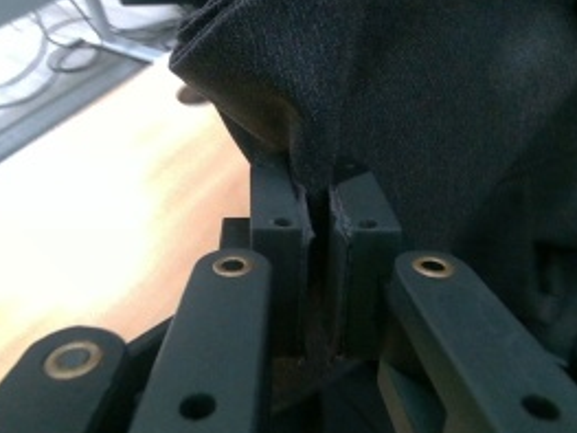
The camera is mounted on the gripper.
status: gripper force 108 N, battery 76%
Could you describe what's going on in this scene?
A dark gripper has its two fingers around a fold of dark fabric, which fills much of the upper right of the view. Beneath it is a light wood-toned surface with a bright glare on it. Some cables are visible in the background at the upper left.
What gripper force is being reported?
The reported gripper force is 108 N.
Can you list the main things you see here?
Gripper, dark fabric, wooden surface, cables
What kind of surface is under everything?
It's a smooth, light wood-toned surface, probably a tabletop.
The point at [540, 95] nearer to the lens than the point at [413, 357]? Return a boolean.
false
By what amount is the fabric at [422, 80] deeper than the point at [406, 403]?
around 2.4 inches
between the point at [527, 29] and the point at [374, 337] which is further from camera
the point at [527, 29]
